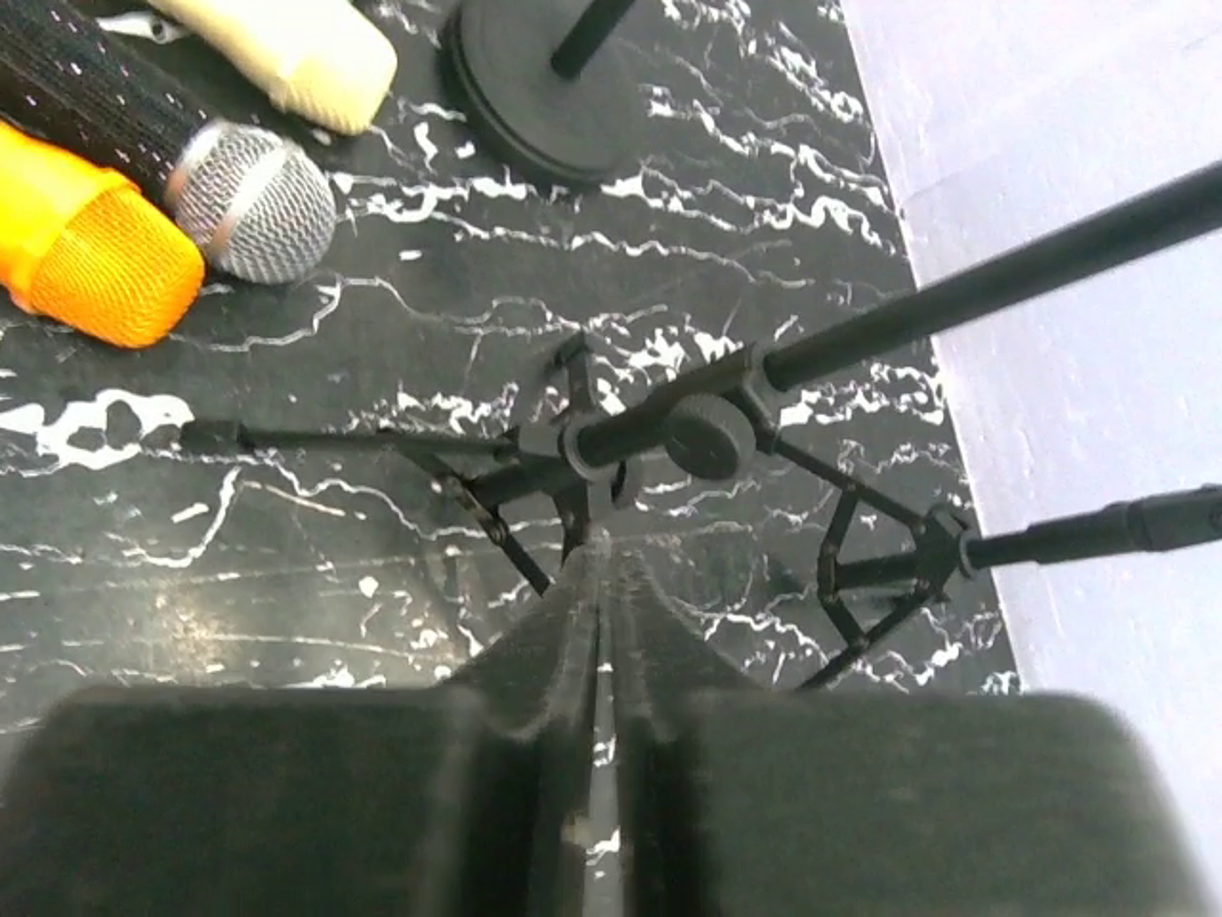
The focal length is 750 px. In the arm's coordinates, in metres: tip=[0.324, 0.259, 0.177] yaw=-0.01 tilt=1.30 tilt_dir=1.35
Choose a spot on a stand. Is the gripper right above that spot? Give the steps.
Stand: at (537, 81)
Spot straight below the gripper: (350, 648)
Gap right in the picture ≈ 0.046 m
Gap up in the picture ≈ 0.275 m
Picture right, in the arm's axes = (cos(yaw), sin(yaw)) = (cos(-0.01), sin(-0.01)) = (1.000, -0.010)
Picture up, in the arm's axes = (-sin(yaw), cos(yaw)) = (0.010, 1.000)
Move = gap right × picture right + gap up × picture up = 0.046 × (1.000, -0.010) + 0.275 × (0.010, 1.000) = (0.049, 0.275) m
New position = tip + move = (0.324, 0.259) + (0.049, 0.275) = (0.373, 0.534) m
Length of the move = √(0.049² + 0.275²) = 0.279 m
Lined up (within 0.02 m)? 0.279 ≥ 0.02, so no
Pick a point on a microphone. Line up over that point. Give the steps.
Microphone: at (96, 258)
Spot straight below the gripper: (350, 648)
Gap right in the picture ≈ -0.101 m
Gap up in the picture ≈ 0.097 m
Picture right, in the arm's axes = (cos(yaw), sin(yaw)) = (cos(-0.01), sin(-0.01)) = (1.000, -0.010)
Picture up, in the arm's axes = (-sin(yaw), cos(yaw)) = (0.010, 1.000)
Move = gap right × picture right + gap up × picture up = -0.101 × (1.000, -0.010) + 0.097 × (0.010, 1.000) = (-0.100, 0.098) m
New position = tip + move = (0.324, 0.259) + (-0.100, 0.098) = (0.224, 0.357) m
Length of the move = √((-0.100)² + 0.098²) = 0.140 m
Lined up already (within 0.02 m)? 0.140 ≥ 0.02, so no
